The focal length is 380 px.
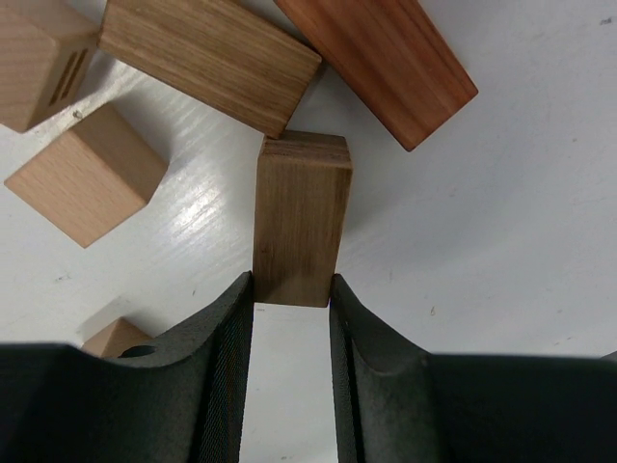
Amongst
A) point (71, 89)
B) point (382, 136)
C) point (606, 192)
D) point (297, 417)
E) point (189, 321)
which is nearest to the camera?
point (189, 321)

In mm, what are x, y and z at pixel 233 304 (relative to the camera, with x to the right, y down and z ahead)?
(-21, 20, 107)

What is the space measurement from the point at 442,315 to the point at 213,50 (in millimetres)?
164

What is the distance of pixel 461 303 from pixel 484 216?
5.2 cm

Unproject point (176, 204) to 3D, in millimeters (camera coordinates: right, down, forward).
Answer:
(-52, -12, 152)

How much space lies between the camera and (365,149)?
14.5 centimetres

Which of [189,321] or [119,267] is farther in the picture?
[119,267]

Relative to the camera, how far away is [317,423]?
247 mm

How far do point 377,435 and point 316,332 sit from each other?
0.14 metres

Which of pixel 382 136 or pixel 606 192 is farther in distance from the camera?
pixel 606 192

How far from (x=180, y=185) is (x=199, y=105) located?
0.03 m

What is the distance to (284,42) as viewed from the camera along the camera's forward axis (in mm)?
110

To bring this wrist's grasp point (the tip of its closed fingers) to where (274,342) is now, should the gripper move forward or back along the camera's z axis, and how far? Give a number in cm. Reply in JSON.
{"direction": "forward", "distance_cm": 5.2}

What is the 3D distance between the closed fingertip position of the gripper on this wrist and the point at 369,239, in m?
0.04

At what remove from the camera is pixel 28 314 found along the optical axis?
0.18m

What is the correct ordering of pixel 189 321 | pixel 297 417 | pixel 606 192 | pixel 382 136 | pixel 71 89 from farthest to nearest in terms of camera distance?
1. pixel 297 417
2. pixel 606 192
3. pixel 382 136
4. pixel 71 89
5. pixel 189 321

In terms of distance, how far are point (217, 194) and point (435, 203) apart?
9.1 cm

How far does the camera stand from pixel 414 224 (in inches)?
6.51

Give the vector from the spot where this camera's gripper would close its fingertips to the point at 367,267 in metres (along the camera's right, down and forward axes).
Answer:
(0.034, -0.002, 0.028)

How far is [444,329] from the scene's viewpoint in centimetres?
20.4

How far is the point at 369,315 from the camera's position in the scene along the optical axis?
100 mm

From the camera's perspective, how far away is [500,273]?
0.18 meters

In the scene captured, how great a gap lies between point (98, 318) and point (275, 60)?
14.9cm

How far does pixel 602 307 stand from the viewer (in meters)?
0.20

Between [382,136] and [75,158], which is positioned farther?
[382,136]

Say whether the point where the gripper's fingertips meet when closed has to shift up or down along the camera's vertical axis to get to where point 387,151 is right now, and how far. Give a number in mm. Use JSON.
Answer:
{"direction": "up", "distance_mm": 49}

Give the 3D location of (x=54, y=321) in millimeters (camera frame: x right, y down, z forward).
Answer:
(-123, 43, 182)
